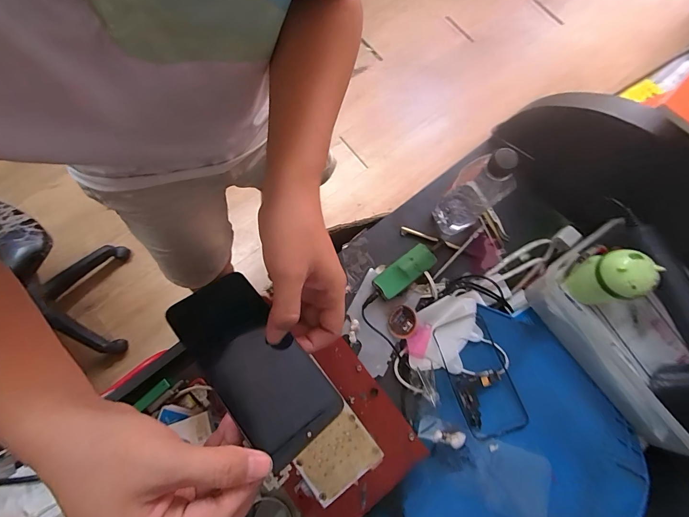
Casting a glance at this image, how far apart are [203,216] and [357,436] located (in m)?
0.451

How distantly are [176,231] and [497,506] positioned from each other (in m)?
0.620

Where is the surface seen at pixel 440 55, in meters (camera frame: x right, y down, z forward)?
(0.452, -0.966, 1.626)

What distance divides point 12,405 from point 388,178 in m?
1.490

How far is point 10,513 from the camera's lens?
0.390m

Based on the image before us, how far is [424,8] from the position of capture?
1.664 metres

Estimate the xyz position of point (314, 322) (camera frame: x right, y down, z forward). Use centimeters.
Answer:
(-2.9, 6.0, 32.7)

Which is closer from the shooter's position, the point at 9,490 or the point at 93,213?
the point at 9,490

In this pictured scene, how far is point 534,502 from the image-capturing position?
1.312ft

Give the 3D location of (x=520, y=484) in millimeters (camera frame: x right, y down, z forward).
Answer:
(206, 264, 413)

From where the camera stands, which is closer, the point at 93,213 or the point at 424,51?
the point at 93,213

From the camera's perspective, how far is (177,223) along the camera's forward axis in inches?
23.43

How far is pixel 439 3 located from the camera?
5.490 ft

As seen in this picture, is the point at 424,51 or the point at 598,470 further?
the point at 424,51

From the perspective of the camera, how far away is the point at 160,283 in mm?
1399

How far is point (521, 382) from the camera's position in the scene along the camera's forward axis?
45.1 centimetres

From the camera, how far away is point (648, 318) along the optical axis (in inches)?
17.71

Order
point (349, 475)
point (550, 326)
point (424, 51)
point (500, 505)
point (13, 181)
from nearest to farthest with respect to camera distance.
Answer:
point (349, 475)
point (500, 505)
point (550, 326)
point (13, 181)
point (424, 51)

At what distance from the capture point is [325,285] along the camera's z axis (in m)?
0.292

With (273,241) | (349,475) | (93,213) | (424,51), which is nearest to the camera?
(273,241)

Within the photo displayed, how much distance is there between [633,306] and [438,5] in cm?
178.6

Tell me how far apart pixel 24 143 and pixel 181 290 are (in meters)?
1.256

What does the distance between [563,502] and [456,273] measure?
299 millimetres
